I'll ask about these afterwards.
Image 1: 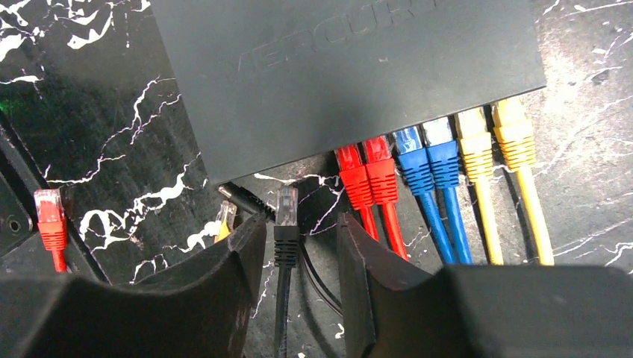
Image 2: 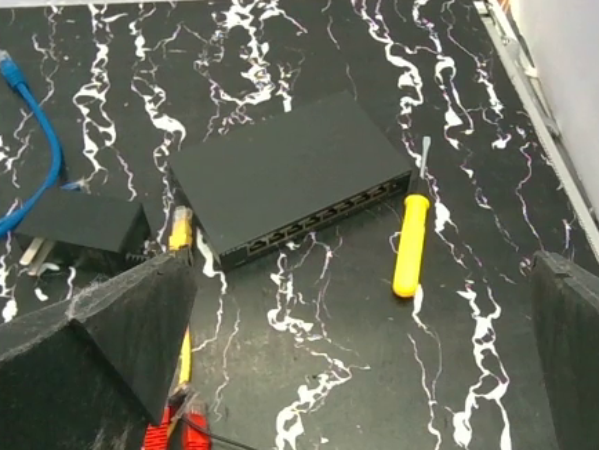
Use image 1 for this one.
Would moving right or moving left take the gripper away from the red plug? Right
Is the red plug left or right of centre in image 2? Left
